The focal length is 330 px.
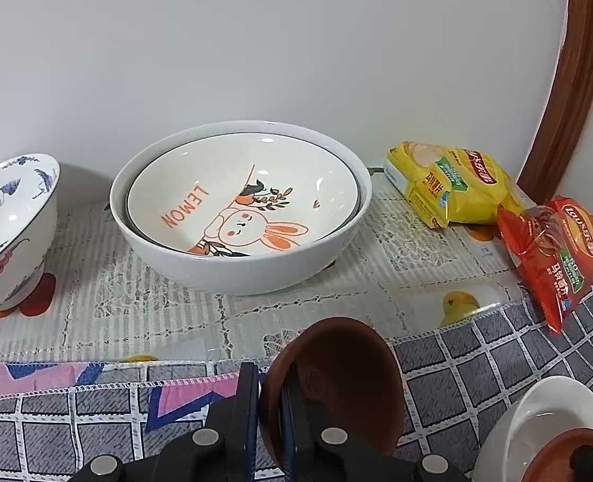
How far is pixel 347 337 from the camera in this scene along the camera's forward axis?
0.13m

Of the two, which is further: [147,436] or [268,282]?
[268,282]

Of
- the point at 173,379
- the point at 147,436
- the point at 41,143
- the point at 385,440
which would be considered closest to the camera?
the point at 385,440

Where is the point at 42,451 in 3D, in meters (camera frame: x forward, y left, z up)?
(0.120, 0.151, -0.120)

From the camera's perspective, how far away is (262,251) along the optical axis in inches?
10.02

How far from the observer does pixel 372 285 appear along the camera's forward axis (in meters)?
0.26

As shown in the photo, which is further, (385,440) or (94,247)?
(94,247)

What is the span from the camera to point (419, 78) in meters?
0.34

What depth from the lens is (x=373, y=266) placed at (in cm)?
27.3

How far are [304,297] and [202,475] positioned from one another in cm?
17.9

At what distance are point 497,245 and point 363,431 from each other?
0.29 m

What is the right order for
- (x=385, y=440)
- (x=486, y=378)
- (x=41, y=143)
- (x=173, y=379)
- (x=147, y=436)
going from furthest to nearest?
1. (x=41, y=143)
2. (x=486, y=378)
3. (x=173, y=379)
4. (x=147, y=436)
5. (x=385, y=440)

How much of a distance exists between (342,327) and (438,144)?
1.247 ft

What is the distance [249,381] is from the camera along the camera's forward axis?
0.327 feet

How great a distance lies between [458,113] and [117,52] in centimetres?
41.1

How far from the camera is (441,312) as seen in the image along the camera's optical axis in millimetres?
233

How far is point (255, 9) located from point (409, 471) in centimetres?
34.1

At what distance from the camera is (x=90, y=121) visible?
263 millimetres

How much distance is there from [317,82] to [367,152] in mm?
111

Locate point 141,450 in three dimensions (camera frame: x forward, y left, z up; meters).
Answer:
(0.140, 0.086, -0.115)

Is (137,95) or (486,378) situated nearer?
(486,378)

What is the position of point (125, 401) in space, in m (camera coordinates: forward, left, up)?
(0.156, 0.100, -0.092)

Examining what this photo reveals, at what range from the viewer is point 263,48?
281 millimetres
